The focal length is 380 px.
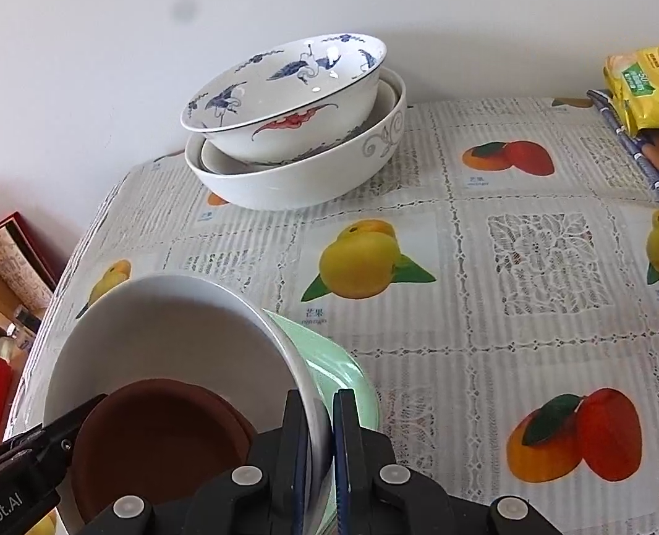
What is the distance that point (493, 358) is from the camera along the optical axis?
200 millimetres

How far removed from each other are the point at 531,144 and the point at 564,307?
0.587 ft

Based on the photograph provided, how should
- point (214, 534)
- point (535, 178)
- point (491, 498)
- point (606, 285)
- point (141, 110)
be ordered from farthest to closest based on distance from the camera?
point (141, 110)
point (535, 178)
point (606, 285)
point (491, 498)
point (214, 534)

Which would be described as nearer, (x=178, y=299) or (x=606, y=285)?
(x=178, y=299)

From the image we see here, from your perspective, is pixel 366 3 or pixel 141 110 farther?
pixel 141 110

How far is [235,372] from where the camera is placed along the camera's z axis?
0.446ft

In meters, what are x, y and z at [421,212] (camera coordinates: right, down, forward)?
(0.069, -0.042, 0.278)

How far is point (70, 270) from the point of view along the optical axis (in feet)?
1.242

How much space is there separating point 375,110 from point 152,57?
29.0cm

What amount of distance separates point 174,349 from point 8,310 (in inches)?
31.57

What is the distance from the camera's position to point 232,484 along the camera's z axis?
0.231 feet

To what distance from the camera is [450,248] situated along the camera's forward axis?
251 mm

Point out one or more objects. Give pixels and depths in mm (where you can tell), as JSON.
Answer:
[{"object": "green plate", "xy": [344, 371]}, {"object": "counter", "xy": [529, 266], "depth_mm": 230}, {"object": "white bowl", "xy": [164, 334], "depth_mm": 142}, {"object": "brown dish", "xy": [158, 439], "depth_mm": 119}]

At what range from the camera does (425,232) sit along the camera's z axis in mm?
265

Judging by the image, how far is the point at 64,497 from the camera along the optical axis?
9.9 cm

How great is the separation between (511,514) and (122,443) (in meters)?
0.128

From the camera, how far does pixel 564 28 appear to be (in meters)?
0.304

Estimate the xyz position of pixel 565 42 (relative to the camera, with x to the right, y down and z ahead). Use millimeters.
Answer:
(266, -263, 316)
